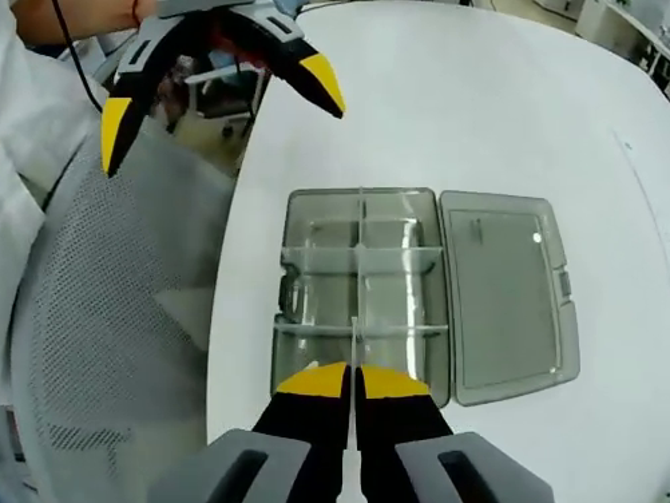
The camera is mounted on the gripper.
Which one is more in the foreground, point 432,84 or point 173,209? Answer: point 173,209
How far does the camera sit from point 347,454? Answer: approximately 0.18 meters
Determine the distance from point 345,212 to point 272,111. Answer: approximately 0.20 meters
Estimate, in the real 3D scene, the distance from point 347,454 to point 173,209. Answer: approximately 0.26 meters
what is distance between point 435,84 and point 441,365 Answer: approximately 0.35 meters
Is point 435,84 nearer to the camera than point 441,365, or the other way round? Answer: point 441,365
